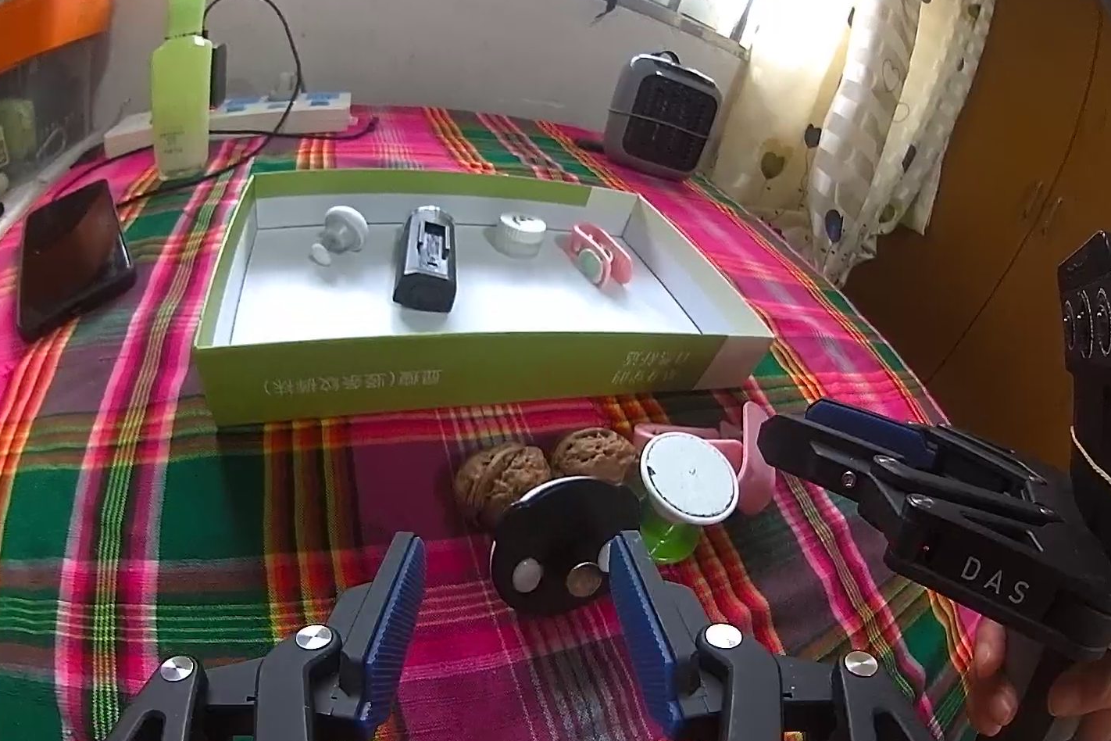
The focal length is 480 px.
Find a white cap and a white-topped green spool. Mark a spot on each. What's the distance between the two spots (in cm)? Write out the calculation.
White cap: at (521, 234), depth ≈ 24.8 cm
White-topped green spool: at (689, 488), depth ≈ 13.7 cm
Difference in the image plane ≈ 13.1 cm
Depth difference = 24.8 - 13.7 = 11.1 cm
Distance = √(difference in the image plane² + depth difference²) = √(13.1² + 11.1²) = 17.2 cm
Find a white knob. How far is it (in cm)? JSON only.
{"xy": [341, 230], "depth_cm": 21.4}
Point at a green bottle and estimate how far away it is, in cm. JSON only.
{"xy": [181, 98], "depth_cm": 22.1}
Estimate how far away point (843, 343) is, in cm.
31.3
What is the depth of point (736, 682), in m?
0.064
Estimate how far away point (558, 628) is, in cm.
13.3
